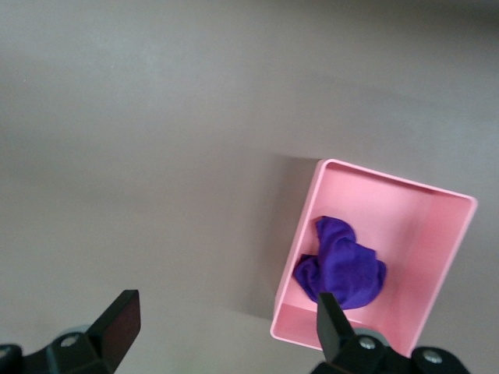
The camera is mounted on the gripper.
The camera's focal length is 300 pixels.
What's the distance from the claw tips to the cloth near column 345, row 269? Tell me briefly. 41.9 cm, roughly.
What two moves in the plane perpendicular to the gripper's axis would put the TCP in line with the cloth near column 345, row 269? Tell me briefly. It's 18.1 cm right and 12.6 cm down.
